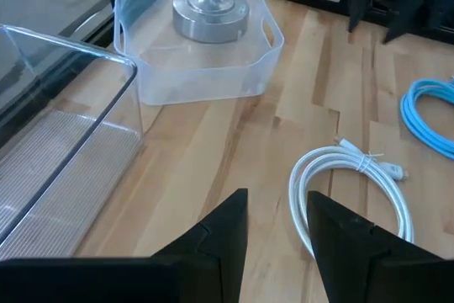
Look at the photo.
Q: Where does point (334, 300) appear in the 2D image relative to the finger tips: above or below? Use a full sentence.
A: In the 2D image, point (334, 300) is below the finger tips.
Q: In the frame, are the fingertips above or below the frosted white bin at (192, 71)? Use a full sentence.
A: The fingertips appear below the frosted white bin at (192, 71) in the frame.
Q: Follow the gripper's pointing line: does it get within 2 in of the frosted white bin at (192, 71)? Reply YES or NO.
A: NO.
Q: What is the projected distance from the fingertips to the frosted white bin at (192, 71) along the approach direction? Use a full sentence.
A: The forward distance from the fingertips along the approach axis to the frosted white bin at (192, 71) is 0.249 m.
